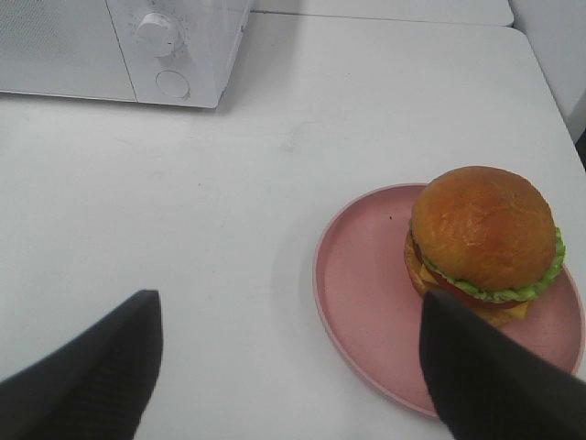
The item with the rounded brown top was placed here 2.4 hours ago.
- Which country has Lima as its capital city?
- Lima is the capital of Peru.
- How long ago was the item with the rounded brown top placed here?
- 2.4 hours ago
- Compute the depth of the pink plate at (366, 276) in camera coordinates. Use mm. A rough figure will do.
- About 386 millimetres.
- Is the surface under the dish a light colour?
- Yes, it's white.
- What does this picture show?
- A burger sits on a pink plate on a white surface, with part of a grey object with a round knob behind it and two dark, blurry gripper tips at the bottom.
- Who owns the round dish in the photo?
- The photo can't show that.
